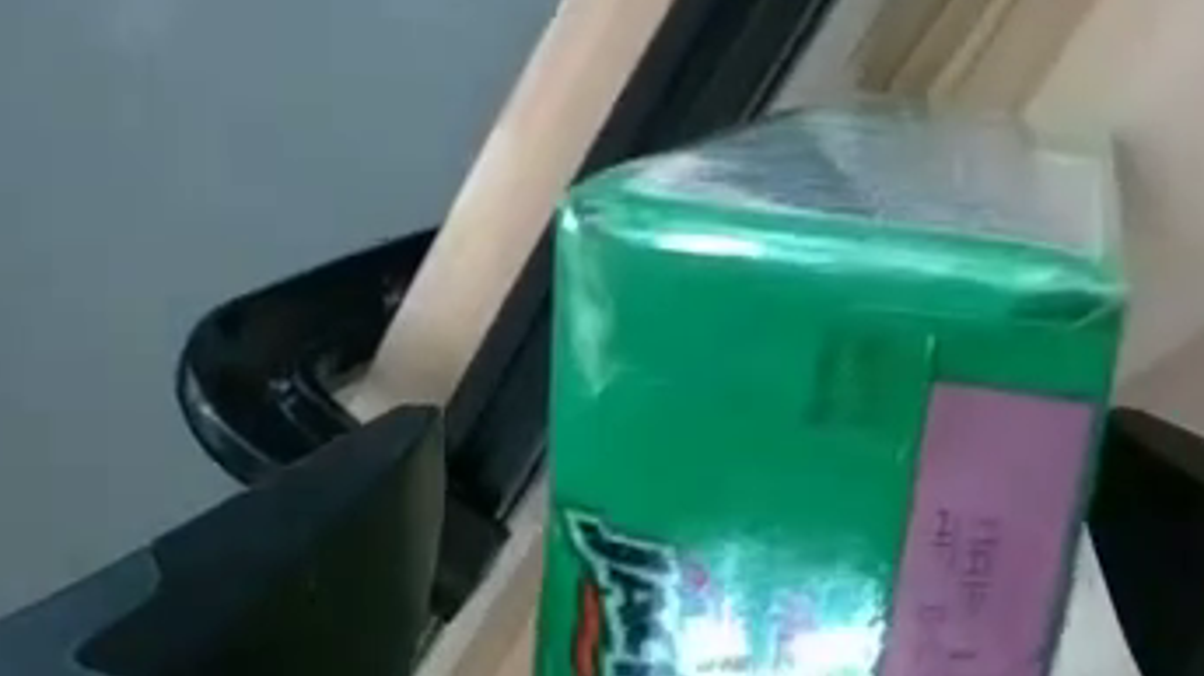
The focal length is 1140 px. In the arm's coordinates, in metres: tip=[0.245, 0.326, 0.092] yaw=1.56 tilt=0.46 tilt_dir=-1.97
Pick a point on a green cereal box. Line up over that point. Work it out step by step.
Green cereal box: at (827, 516)
Spot straight below the gripper: (781, 463)
Offset right in the picture: about 0.012 m
Offset up in the picture: about 0.005 m (measured in the arm's xy plane; from this camera angle, the point appears below the landing spot)
Picture right, in the arm's axes = (cos(yaw), sin(yaw)) = (cos(1.56), sin(1.56)) = (0.011, 1.000)
Picture up, in the arm's axes = (-sin(yaw), cos(yaw)) = (-1.000, 0.011)
Move = offset right * picture right + offset up * picture up = 0.012 * (0.011, 1.000) + 0.005 * (-1.000, 0.011) = (-0.005, 0.012) m
Target = tip + move = (0.245, 0.326) + (-0.005, 0.012) = (0.240, 0.338) m
Distance to move = sqrt((-0.005)^2 + 0.012^2) = 0.013 m
Already lined up (within 0.02 m)? 0.013 < 0.02, so yes
